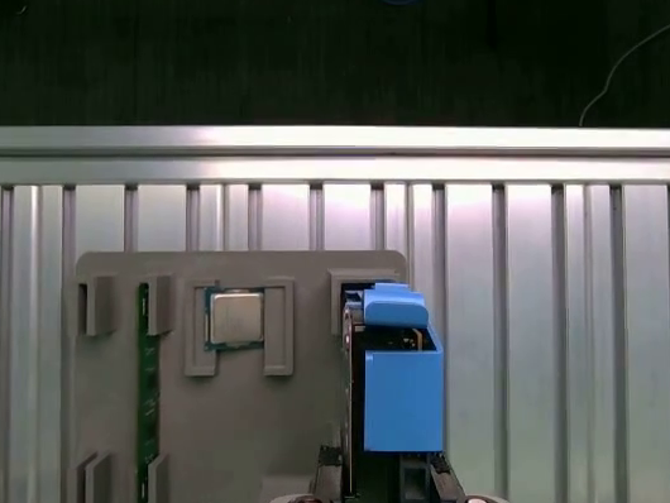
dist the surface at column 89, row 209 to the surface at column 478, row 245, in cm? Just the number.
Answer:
25.2
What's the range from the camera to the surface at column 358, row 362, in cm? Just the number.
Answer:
13.3
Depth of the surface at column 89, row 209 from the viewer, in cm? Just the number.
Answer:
32.5
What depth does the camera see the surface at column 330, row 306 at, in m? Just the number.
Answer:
0.314
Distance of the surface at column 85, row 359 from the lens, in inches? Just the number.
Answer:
12.4
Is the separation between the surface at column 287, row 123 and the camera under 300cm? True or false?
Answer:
true
